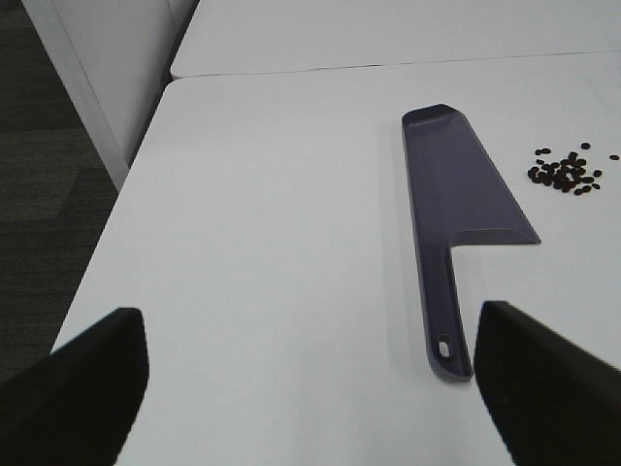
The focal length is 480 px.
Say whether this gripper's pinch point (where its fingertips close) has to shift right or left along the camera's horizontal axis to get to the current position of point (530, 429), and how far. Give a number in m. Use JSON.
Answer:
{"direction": "right", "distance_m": 0.043}

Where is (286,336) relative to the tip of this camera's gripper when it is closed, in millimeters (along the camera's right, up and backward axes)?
(-18, -71, -276)

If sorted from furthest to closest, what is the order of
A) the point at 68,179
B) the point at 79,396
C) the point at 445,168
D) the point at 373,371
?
the point at 68,179, the point at 445,168, the point at 373,371, the point at 79,396

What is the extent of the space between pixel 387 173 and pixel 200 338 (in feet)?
0.85

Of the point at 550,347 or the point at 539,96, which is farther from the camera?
the point at 539,96

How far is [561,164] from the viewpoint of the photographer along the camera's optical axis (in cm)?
50.7

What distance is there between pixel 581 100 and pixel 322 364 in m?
0.45

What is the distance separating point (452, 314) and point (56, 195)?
53.81 inches

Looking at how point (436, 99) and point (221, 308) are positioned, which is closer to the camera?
point (221, 308)

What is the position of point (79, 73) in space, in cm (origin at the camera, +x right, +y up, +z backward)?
(-23.8, 14.4, -50.0)

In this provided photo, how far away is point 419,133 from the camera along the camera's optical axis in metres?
0.55

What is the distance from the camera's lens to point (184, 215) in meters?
0.50

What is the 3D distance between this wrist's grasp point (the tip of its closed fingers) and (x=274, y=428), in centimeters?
26.1

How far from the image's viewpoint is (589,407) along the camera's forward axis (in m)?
0.08

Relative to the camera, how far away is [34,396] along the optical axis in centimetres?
7.6

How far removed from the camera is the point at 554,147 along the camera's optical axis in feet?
1.73

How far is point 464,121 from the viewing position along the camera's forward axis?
1.843 feet

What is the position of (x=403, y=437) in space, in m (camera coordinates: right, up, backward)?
(0.066, -0.158, -0.338)

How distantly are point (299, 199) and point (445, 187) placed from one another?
152 mm

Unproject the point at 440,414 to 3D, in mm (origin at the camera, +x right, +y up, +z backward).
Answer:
(94, -145, -347)

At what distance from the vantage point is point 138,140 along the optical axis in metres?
0.62

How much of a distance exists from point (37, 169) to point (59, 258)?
0.41m

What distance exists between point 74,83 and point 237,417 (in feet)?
1.24

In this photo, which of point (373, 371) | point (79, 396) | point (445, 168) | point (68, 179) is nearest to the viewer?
point (79, 396)

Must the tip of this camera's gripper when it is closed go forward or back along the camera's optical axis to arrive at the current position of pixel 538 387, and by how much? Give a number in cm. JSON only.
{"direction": "back", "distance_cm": 3.0}

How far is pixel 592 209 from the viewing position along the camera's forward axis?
46.6cm

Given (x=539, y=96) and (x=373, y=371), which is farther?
(x=539, y=96)
